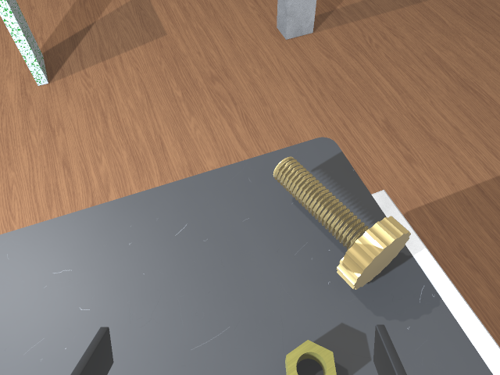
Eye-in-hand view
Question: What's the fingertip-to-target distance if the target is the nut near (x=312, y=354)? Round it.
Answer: Approx. 10 centimetres

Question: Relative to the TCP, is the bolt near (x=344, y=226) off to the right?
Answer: Yes

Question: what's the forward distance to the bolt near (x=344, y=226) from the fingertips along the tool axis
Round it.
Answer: Approx. 11 centimetres

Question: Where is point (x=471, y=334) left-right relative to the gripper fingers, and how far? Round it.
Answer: Right 13 centimetres

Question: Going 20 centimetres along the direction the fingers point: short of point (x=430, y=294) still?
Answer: No

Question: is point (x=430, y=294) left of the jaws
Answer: No

